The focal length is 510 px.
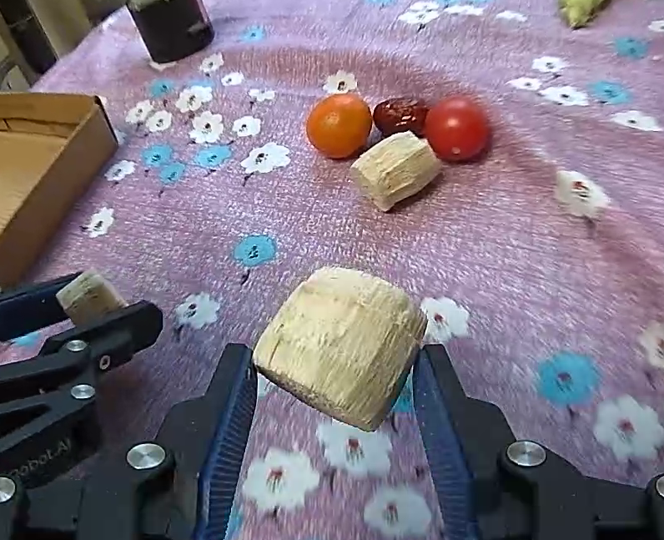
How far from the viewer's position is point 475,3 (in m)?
0.328

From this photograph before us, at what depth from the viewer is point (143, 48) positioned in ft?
1.271

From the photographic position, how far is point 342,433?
17.3cm

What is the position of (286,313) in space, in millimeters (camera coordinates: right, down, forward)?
(-10, 10, 118)

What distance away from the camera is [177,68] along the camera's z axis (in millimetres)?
356

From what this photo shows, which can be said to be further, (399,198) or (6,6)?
(6,6)

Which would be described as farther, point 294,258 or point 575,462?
point 294,258

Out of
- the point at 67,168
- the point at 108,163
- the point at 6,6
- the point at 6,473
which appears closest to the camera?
the point at 6,473

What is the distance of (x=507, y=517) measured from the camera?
71 mm

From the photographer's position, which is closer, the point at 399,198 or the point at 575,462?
the point at 575,462

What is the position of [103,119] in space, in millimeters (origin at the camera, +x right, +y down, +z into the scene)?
(-143, -91, 286)

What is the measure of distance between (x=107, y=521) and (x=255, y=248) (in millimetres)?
174

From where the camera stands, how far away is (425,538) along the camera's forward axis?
0.478 ft

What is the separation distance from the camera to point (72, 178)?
27.4cm

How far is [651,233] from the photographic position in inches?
7.09

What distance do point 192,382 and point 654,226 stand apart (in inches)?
7.84

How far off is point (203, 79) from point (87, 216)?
0.131 meters

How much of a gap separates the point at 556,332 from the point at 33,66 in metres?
2.070

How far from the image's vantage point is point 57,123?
0.313 m

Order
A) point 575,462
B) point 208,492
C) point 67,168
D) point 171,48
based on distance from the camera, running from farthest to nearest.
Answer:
1. point 171,48
2. point 67,168
3. point 575,462
4. point 208,492

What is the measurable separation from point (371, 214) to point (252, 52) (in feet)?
0.586

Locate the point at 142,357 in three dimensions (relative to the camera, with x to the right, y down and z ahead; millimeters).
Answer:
(-81, 39, 208)

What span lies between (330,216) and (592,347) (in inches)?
4.98
